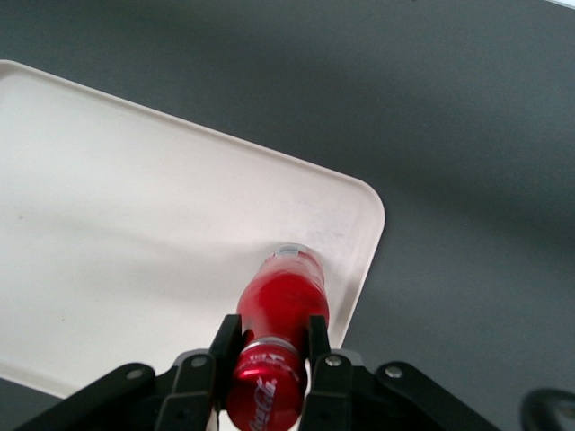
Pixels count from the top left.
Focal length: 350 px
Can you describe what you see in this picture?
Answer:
A red bottle-shaped object with white lettering sits between the jaws of my gripper, over a pale rectangular tray on a plain grey surface.
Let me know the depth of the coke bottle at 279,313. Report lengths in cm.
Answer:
15.2
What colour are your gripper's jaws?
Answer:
Black
